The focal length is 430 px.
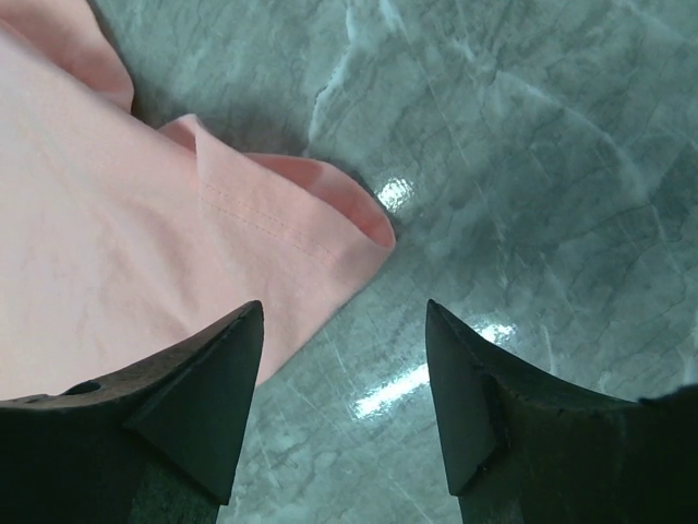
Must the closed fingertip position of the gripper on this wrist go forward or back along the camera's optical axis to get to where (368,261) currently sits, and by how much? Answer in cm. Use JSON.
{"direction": "forward", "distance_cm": 2.5}

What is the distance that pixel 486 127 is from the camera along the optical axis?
0.153m

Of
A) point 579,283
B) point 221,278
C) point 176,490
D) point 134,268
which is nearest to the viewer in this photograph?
point 176,490

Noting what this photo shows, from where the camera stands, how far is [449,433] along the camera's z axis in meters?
0.109

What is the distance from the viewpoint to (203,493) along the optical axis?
0.307 feet

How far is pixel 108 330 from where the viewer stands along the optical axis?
0.870 feet

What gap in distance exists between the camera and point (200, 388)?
9.2 centimetres

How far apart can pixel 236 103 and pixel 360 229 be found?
8.1 cm

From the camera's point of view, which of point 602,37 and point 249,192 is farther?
point 249,192

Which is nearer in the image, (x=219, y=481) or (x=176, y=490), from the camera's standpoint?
(x=176, y=490)

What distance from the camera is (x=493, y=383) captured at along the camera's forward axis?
0.261 feet

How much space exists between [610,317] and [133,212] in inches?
8.51

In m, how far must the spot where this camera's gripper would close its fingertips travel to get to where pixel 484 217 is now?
0.065

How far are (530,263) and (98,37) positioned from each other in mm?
227

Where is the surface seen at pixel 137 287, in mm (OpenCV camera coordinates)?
(-126, 16, 245)

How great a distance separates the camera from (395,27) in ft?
0.513

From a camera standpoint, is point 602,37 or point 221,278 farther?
point 221,278

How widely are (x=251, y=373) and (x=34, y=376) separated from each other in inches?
10.87

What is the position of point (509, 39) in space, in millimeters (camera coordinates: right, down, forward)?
(51, -75, 144)

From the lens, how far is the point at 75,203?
247mm

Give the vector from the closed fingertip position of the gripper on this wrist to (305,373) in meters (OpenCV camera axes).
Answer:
(-0.021, 0.038, 0.065)

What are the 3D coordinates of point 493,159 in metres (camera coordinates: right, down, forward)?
(0.049, -0.036, 0.155)

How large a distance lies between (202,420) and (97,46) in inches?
8.13

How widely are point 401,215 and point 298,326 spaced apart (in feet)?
0.233

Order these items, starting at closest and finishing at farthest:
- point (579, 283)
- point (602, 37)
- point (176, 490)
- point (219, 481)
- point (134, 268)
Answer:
1. point (176, 490)
2. point (219, 481)
3. point (602, 37)
4. point (579, 283)
5. point (134, 268)

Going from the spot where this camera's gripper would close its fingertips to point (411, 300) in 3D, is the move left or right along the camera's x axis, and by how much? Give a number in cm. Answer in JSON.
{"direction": "right", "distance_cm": 2.8}

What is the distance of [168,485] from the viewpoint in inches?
3.06
